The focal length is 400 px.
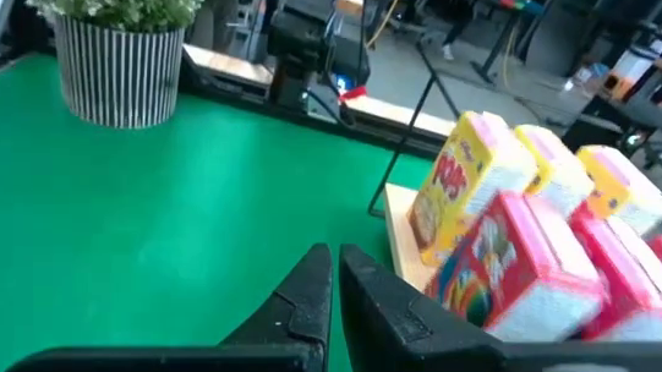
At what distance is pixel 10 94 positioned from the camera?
43.8 cm

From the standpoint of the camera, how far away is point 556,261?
0.675ft

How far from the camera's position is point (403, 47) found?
179.71 inches

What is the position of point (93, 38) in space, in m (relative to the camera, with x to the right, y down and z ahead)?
(-0.238, -0.148, 0.385)

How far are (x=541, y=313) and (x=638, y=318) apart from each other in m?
0.050

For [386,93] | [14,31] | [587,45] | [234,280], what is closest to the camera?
[234,280]

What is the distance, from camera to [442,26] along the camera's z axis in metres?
4.140

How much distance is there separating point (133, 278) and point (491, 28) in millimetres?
4719

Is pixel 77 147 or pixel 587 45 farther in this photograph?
pixel 587 45

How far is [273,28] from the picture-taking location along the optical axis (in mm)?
512

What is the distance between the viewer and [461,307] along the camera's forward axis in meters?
0.254

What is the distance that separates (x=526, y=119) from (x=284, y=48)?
3.798 m

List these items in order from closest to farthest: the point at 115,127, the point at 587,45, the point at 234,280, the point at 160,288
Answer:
the point at 160,288 < the point at 234,280 < the point at 115,127 < the point at 587,45

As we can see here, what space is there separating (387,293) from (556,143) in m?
0.330

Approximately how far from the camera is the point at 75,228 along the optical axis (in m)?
0.324

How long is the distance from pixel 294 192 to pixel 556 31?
15.710 feet

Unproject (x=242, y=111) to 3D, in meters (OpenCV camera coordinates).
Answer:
(-0.129, -0.108, 0.575)

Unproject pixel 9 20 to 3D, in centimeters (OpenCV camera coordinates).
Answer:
(-41.2, -21.3, 48.4)

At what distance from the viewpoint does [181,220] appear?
1.217 ft

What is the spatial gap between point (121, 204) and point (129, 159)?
73mm

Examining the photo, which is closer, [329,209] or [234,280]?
[234,280]

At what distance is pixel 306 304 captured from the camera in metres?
0.070

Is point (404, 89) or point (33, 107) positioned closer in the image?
point (33, 107)
